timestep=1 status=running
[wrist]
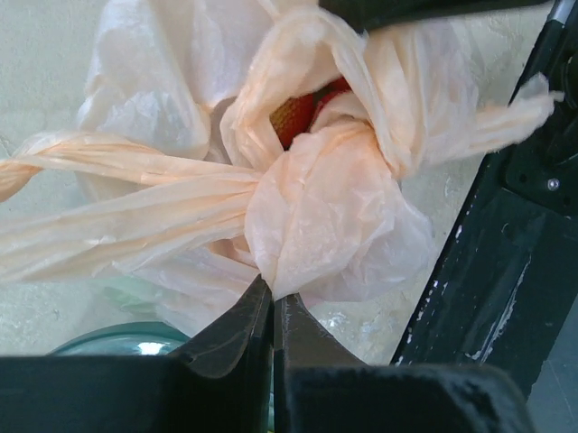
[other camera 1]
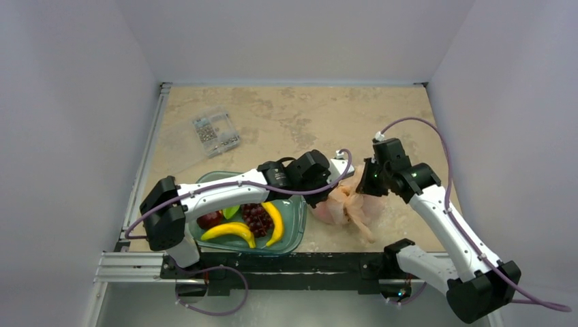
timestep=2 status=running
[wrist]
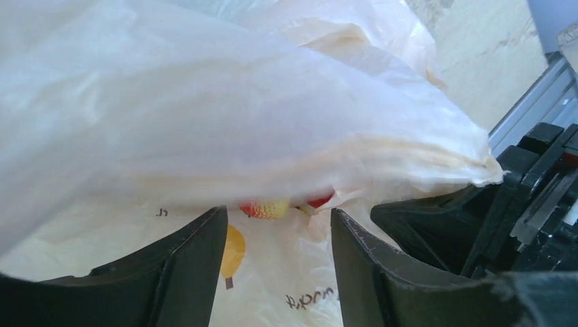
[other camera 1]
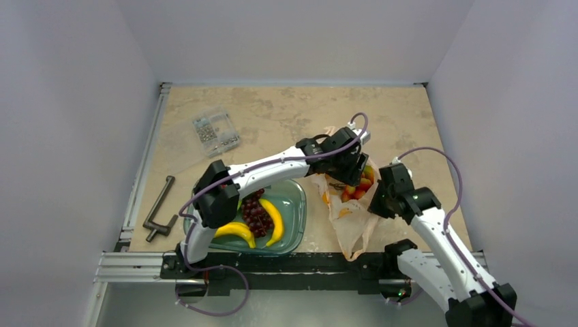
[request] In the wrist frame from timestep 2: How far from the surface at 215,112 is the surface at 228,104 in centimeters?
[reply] 1.1cm
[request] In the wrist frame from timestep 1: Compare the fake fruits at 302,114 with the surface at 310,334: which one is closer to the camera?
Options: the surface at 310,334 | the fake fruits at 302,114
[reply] the surface at 310,334
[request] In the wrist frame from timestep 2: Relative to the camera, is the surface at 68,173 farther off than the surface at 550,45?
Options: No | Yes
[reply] No
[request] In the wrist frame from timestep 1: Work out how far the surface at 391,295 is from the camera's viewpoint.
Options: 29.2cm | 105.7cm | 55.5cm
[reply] 29.2cm
